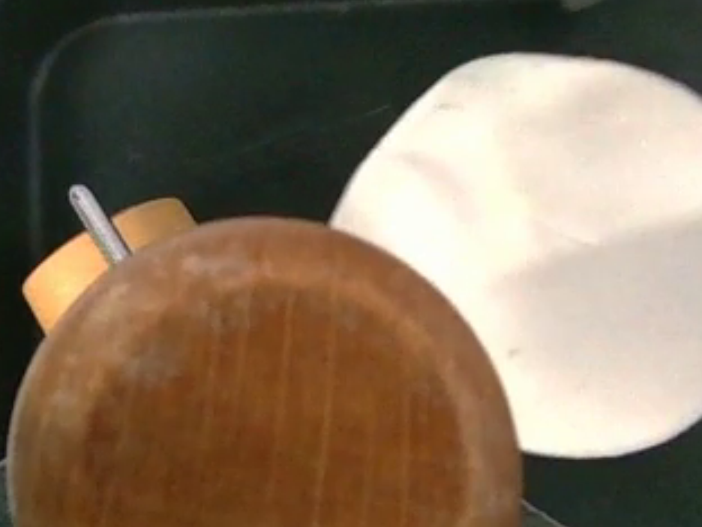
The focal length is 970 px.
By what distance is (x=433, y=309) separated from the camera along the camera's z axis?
0.079m

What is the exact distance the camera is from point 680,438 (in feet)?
0.773

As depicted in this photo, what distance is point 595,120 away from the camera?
0.239 meters

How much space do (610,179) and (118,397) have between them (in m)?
0.186

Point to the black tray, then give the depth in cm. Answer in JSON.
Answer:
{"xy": [181, 19], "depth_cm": 23.9}

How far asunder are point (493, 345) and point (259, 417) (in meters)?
0.166

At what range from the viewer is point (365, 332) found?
7.6 centimetres

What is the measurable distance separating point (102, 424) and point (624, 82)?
0.652 feet

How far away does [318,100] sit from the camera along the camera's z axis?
239 mm

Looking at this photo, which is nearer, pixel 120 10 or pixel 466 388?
pixel 466 388

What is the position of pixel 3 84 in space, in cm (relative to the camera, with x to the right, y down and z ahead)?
(-8.3, -4.2, 22.2)

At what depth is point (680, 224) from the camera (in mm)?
238

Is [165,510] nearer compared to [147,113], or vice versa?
[165,510]

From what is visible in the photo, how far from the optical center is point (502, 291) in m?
0.235

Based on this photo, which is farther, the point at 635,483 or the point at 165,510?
the point at 635,483

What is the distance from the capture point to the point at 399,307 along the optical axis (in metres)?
0.078

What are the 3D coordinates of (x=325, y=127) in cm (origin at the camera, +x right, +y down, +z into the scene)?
(-0.7, -3.3, 23.8)

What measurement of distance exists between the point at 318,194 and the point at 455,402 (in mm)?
163

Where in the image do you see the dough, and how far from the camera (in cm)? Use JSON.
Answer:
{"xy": [563, 255], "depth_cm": 23.6}
